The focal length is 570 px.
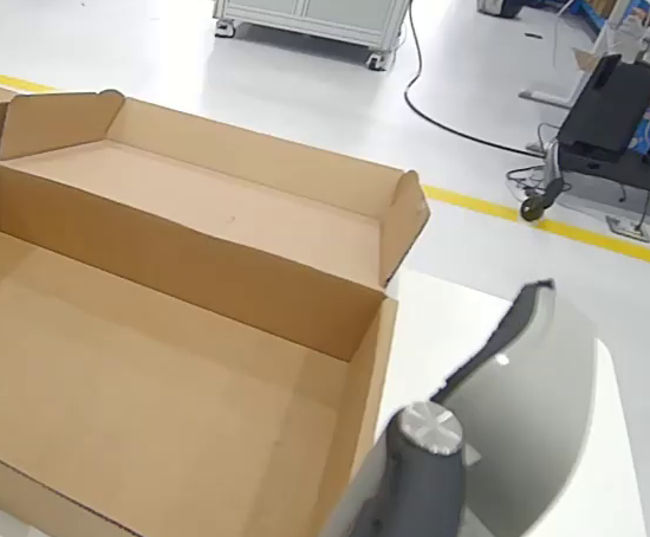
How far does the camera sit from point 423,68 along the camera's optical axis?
288.5 centimetres

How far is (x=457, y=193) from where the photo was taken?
1.955 metres

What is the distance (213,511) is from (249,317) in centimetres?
15.2

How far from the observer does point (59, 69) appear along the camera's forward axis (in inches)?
82.45

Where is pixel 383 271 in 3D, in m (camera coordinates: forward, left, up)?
(0.436, -0.039, -0.002)

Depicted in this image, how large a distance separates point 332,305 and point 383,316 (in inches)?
1.66

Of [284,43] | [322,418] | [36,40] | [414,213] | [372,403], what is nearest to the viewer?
[372,403]

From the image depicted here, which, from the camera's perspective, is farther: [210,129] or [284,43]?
[284,43]

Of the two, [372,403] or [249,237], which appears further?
[249,237]

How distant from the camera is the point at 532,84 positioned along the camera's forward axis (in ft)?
9.785

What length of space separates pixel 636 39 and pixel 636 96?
0.524 feet

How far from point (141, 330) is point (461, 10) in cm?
402.8

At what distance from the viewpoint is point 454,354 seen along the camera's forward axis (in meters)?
0.483

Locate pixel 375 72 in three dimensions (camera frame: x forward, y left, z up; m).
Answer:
(2.742, -0.220, 0.898)

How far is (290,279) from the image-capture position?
0.406 meters

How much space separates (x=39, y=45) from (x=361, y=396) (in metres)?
2.518

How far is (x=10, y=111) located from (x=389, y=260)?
12.41 inches

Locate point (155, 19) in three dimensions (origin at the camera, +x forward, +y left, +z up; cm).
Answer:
(278.3, 84.6, 129.4)

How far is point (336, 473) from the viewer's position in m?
0.320

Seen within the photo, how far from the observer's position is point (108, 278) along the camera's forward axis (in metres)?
0.428

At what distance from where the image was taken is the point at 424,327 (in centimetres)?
50.0

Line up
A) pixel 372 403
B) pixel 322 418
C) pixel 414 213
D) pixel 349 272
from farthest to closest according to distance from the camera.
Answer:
1. pixel 414 213
2. pixel 349 272
3. pixel 322 418
4. pixel 372 403

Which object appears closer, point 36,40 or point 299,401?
point 299,401
